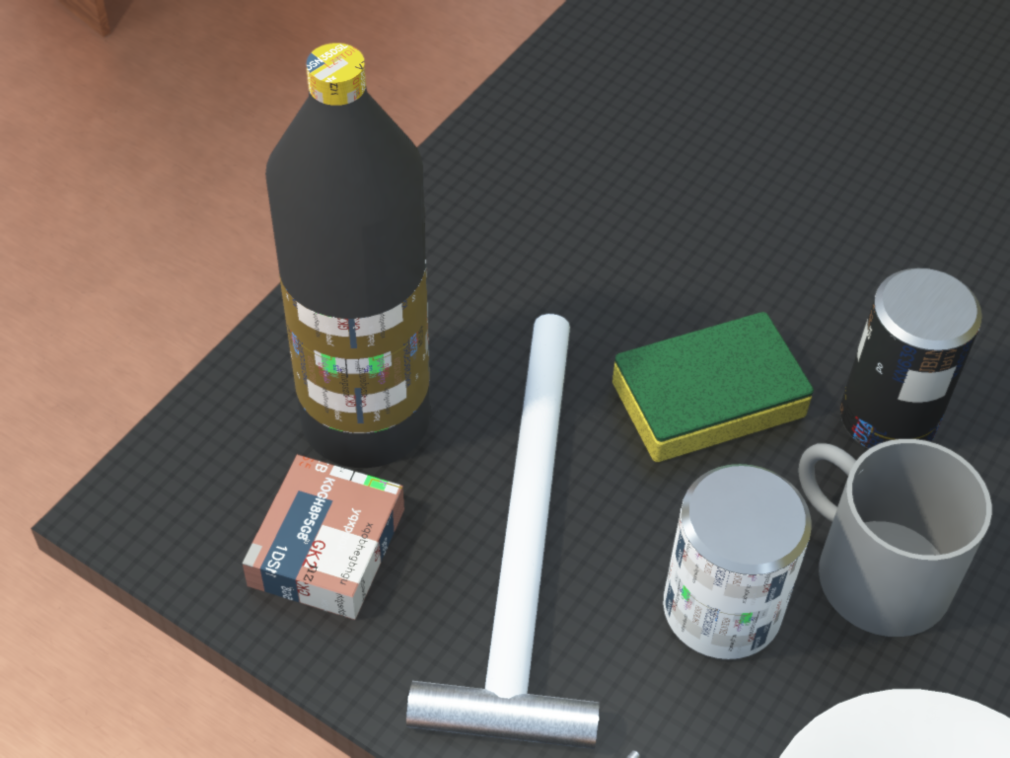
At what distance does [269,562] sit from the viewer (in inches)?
37.86

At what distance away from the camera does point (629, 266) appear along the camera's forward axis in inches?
45.35

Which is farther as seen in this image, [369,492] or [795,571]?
[369,492]

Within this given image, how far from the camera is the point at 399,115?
2.276 metres

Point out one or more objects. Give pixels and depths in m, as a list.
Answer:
- box (324, 537): 0.973 m
- bottle (352, 267): 0.882 m

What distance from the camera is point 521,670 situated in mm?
928

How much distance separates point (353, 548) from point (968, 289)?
0.414 metres

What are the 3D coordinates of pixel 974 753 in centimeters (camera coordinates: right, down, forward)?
(27.3, 21.8, 91.6)

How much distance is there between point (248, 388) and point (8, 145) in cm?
130.4

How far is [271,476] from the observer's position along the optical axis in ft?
3.396

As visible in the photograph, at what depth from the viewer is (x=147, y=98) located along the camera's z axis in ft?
7.506

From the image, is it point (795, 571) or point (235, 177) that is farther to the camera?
point (235, 177)

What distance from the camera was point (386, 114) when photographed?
86.0cm

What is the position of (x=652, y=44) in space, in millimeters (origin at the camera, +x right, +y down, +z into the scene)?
(122, -275, 1300)

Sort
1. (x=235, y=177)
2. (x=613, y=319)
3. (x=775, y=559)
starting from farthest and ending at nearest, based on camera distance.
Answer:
(x=235, y=177) → (x=613, y=319) → (x=775, y=559)

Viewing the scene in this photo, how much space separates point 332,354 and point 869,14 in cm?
63.3

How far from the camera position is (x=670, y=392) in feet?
3.431

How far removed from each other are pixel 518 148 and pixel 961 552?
493mm
